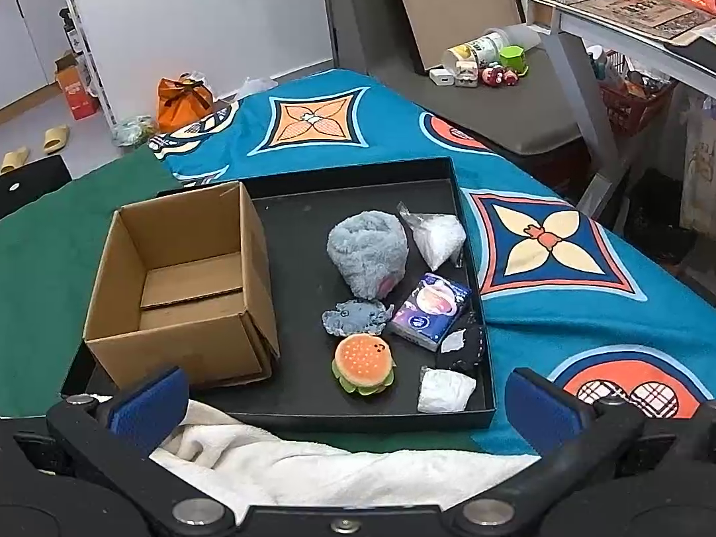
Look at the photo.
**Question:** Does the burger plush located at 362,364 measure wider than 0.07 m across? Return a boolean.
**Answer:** false

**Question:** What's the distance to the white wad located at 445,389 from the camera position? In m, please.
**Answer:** The camera is 0.362 m from the white wad located at 445,389.

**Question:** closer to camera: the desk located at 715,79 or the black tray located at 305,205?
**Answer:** the desk

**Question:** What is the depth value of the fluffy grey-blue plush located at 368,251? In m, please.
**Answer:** Around 0.437 m.

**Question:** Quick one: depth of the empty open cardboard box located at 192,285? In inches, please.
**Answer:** Roughly 19.8 in.

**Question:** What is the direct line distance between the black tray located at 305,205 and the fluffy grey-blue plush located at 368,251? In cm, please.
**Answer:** Roughly 17.0 cm.

